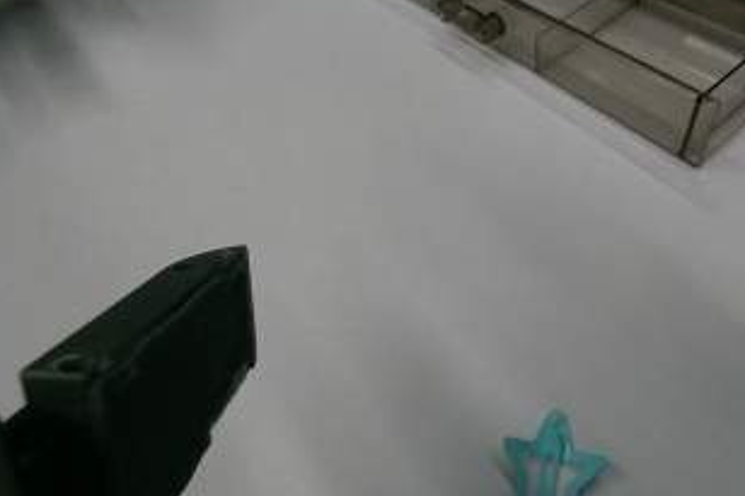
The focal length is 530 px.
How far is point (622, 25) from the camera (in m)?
0.24
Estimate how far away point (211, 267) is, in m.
0.08
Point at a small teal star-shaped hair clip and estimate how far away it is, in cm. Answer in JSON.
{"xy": [550, 448], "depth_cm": 13.6}
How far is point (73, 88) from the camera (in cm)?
26.5
